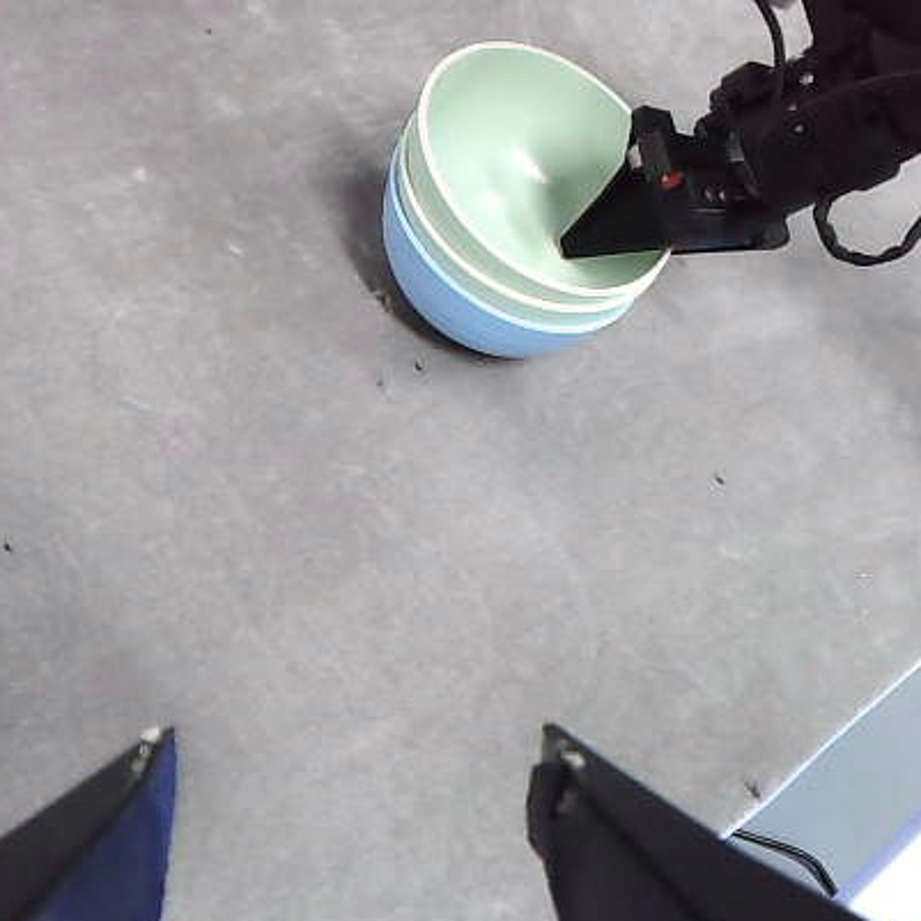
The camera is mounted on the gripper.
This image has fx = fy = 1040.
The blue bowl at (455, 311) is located 38 cm from the end effector's fingertips.
